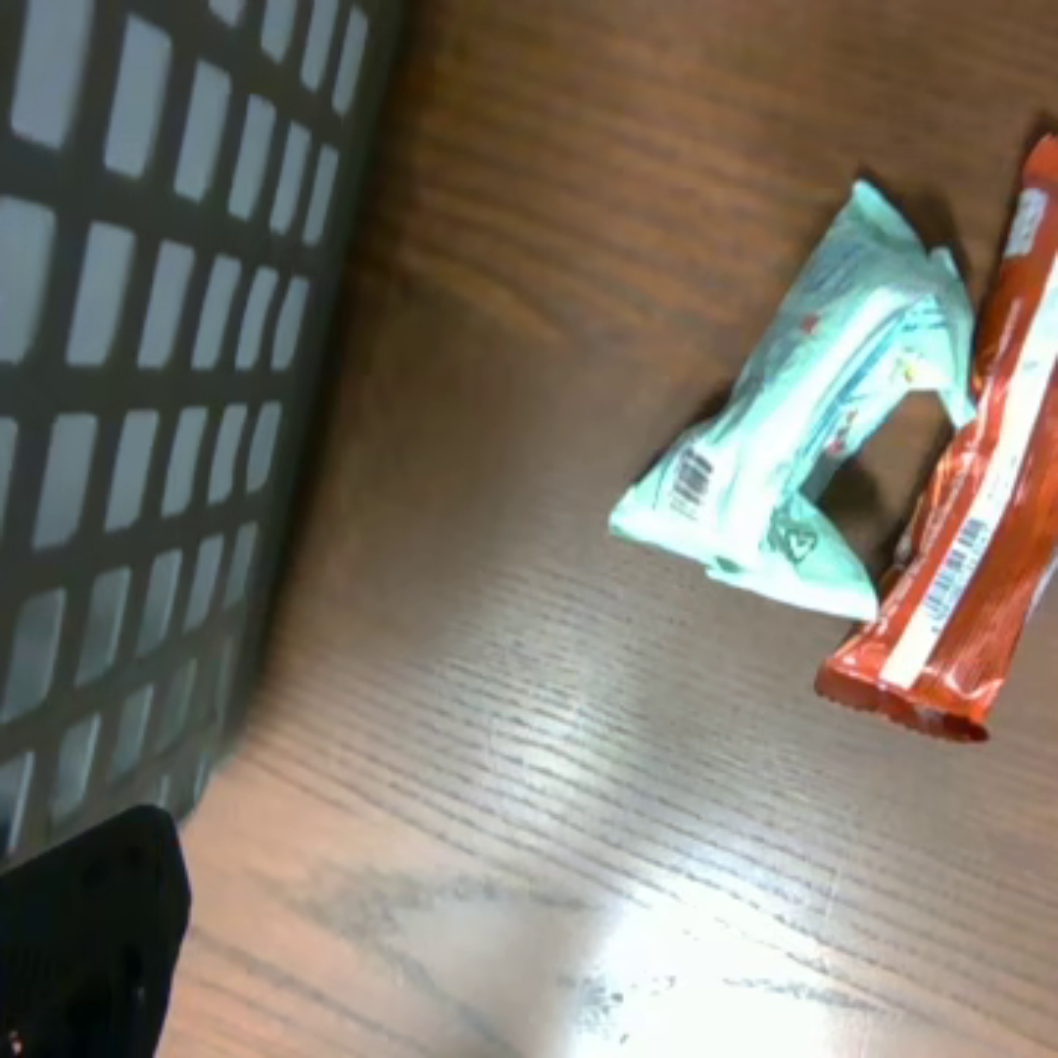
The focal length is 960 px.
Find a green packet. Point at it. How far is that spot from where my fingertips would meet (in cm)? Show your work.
Where the fingertips would meet: pixel (622, 868), depth ~ 9.5 cm
Green packet: pixel (868, 336), depth ~ 24.9 cm
Ahead = object depth - fingertip depth = 24.9 - 9.5 = 15.4 cm
Right of the fingertips ~ 6.3 cm
Down from the fingertips ~ -8.4 cm
Straight-line distance = sqrt(ahead**2 + right**2 + down**2) = sqrt(15.4**2 + 6.3**2 + (-8.4)**2) = 18.6 cm
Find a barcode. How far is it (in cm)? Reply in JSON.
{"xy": [692, 468], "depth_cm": 27.0}
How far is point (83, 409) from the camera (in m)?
0.179
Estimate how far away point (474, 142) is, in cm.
30.5
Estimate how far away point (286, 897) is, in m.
0.347
